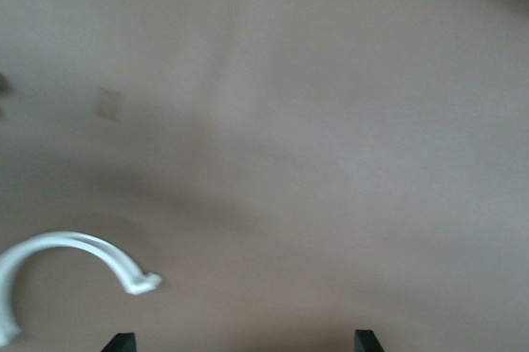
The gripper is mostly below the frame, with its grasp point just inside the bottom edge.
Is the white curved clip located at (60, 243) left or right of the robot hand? left
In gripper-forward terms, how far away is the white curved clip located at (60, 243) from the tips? roughly 22.9 centimetres
